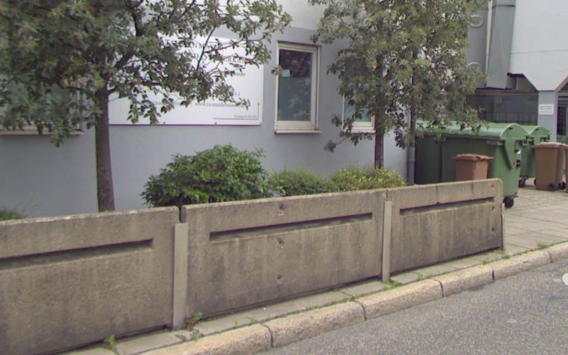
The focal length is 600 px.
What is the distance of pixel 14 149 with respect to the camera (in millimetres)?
6797

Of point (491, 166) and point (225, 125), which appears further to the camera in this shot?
point (491, 166)

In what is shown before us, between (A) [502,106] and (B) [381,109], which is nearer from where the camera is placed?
(B) [381,109]

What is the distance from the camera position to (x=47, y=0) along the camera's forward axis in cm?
563

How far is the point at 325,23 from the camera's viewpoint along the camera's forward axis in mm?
8015

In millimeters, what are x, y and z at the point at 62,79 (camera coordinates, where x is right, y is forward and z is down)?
(-2240, 6001, -960)

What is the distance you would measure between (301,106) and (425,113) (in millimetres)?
1975

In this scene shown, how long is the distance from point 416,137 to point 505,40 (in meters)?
9.94

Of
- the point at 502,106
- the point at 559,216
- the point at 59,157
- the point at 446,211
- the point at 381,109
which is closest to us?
the point at 446,211

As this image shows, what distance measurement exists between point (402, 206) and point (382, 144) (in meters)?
5.45

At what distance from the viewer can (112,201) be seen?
7625 mm

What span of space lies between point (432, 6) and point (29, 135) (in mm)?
6884

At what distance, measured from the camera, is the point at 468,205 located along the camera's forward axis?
6292 mm

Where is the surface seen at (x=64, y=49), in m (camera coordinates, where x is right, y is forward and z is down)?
(-2.03, 5.46, -1.15)

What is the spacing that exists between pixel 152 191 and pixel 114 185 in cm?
41

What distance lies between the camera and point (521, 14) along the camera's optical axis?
59.8 ft

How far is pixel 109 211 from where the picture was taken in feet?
24.9

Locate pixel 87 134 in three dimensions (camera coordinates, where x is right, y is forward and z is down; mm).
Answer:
(-2293, 6970, -488)

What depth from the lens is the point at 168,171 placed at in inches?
247

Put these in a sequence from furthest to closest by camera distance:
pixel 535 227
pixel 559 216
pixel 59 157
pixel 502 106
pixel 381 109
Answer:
pixel 502 106, pixel 559 216, pixel 381 109, pixel 535 227, pixel 59 157

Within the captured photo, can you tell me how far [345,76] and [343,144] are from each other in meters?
1.84

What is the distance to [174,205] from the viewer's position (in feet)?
21.0

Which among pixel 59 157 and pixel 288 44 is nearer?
pixel 59 157
